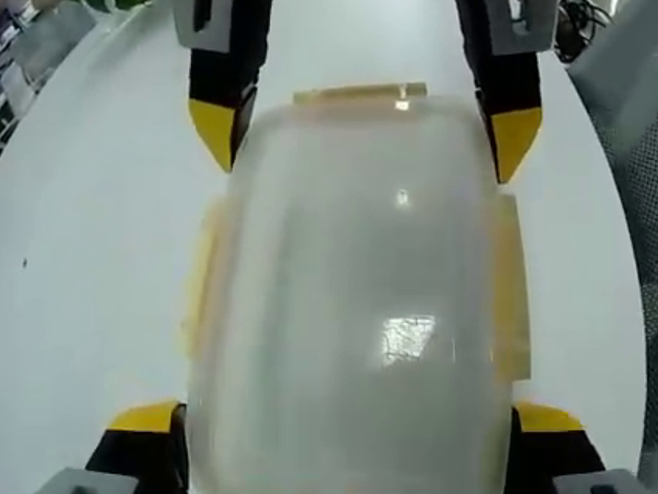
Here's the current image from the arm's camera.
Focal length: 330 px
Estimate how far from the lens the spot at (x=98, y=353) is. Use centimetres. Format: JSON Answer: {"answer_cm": 21.3}
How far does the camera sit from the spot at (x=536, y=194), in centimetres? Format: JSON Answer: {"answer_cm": 17.3}
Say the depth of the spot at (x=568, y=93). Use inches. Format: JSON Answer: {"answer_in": 7.7}
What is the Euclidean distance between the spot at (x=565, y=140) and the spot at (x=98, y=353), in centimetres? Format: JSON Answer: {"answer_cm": 39.7}
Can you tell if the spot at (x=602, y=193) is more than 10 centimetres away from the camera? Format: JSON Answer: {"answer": true}
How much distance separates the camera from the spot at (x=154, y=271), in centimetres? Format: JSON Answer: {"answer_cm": 22.4}
